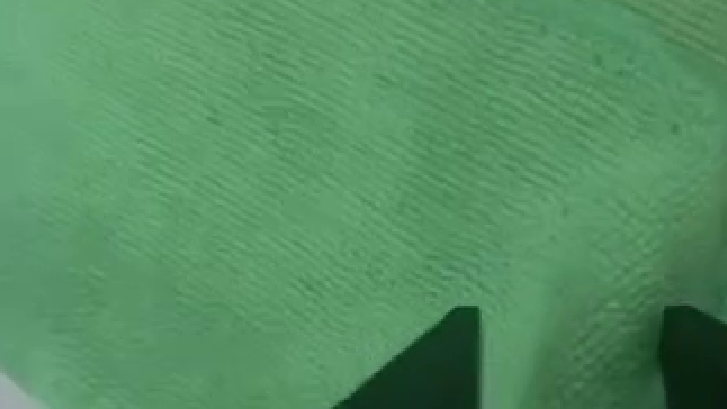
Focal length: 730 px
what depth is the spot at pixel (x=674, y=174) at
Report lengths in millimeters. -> Somewhere near 115 mm.
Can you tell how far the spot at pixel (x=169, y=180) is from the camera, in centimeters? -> I'd say 16.7 cm.
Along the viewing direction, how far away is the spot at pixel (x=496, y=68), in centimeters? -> Somewhere near 13.2 cm.
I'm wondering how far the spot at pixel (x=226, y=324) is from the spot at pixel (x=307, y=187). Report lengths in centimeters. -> It's about 3.4 cm.
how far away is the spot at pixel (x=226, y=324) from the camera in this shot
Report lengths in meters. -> Maybe 0.160 m.
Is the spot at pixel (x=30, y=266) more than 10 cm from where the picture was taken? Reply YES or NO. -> YES
